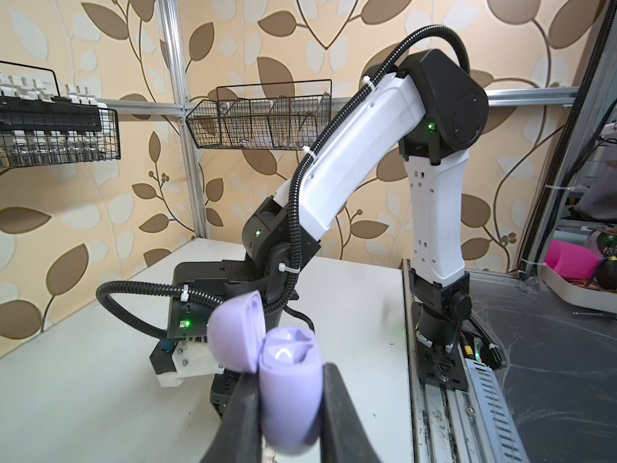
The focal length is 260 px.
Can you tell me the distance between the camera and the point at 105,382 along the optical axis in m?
0.405

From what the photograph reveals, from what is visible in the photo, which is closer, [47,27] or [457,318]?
[457,318]

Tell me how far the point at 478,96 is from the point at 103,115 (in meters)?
0.579

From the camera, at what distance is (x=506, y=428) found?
369 millimetres

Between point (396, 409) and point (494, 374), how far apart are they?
0.621 feet

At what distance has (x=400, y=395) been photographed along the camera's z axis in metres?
0.408

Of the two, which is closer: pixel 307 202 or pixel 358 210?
pixel 307 202

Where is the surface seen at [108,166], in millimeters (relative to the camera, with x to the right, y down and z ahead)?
(-512, -154, 625)

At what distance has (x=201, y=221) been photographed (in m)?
0.954

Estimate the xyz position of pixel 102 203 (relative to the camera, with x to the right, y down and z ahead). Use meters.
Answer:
(-0.523, -0.066, 0.618)

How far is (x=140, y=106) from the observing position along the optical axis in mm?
664

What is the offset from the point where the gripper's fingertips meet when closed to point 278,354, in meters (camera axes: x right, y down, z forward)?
(-0.002, -0.015, -0.014)

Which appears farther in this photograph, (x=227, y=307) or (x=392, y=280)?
(x=392, y=280)

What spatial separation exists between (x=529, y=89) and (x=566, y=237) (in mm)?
431

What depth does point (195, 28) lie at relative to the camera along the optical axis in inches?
29.39

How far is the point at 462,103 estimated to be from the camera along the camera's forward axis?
0.932 feet

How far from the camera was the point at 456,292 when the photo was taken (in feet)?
1.373

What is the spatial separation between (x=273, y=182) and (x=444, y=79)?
0.625m

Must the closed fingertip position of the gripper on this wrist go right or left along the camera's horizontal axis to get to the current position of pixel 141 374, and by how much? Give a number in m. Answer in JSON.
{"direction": "left", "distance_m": 0.279}

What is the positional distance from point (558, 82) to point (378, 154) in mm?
587

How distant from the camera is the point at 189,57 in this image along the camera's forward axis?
779 millimetres

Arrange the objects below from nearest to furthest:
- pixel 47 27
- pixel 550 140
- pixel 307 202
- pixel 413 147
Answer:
pixel 307 202, pixel 413 147, pixel 47 27, pixel 550 140

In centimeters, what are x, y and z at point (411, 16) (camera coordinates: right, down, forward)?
(23.2, -45.8, 60.4)

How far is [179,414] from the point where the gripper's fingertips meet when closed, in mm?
382

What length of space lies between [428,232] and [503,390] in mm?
266

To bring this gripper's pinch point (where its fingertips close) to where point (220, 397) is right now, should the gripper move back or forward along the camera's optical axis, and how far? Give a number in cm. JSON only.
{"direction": "forward", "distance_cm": 18.9}

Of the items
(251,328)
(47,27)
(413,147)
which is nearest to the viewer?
(251,328)
